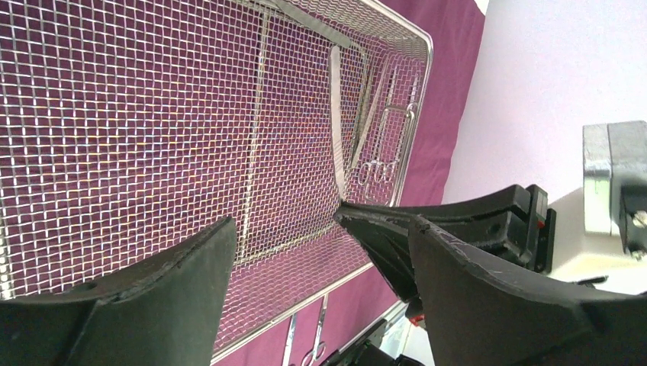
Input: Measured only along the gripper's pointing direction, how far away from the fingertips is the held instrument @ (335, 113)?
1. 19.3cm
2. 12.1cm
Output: 1.
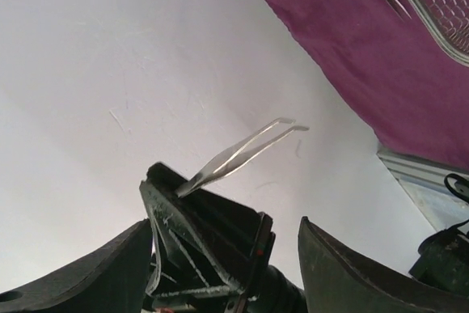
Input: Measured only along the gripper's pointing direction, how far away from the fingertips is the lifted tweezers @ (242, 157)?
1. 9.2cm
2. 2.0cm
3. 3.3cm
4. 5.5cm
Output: 3.
